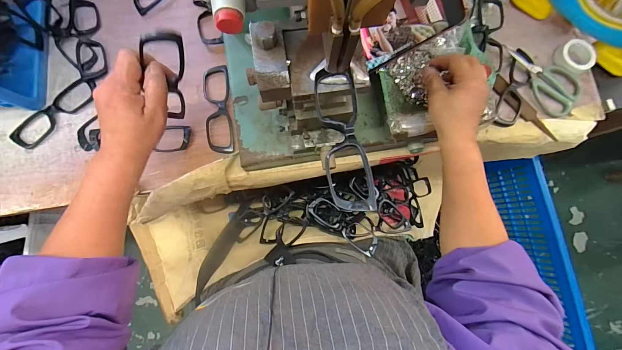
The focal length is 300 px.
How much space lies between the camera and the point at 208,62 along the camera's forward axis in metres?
0.481

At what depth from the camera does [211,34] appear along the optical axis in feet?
1.618

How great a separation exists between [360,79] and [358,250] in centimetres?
32.6

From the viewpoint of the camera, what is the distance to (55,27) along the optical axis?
1.516 feet

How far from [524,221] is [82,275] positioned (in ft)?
3.544

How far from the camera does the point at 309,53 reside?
0.292 metres

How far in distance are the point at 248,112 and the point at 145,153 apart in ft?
0.504

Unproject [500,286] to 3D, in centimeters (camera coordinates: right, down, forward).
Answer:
(20.2, 11.9, 31.8)

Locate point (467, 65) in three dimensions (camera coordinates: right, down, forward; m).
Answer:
(0.188, -0.131, 0.357)

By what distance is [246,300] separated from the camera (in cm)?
26.8

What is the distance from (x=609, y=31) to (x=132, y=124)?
68.6cm

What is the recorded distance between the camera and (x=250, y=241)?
21.96 inches

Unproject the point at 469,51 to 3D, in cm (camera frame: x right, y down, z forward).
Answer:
(22.7, -17.6, 42.7)

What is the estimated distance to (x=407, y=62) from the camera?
41.8 cm

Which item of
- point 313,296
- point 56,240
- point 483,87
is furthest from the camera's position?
point 483,87

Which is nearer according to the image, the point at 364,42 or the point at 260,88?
the point at 260,88

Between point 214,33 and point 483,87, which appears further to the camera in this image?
point 214,33

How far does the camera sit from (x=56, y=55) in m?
0.467

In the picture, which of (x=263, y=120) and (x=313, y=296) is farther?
(x=263, y=120)

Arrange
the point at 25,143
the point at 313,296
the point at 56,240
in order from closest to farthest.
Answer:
the point at 313,296, the point at 56,240, the point at 25,143

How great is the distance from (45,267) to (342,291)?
10.77 inches

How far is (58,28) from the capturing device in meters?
0.463

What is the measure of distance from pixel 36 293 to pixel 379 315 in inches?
11.71
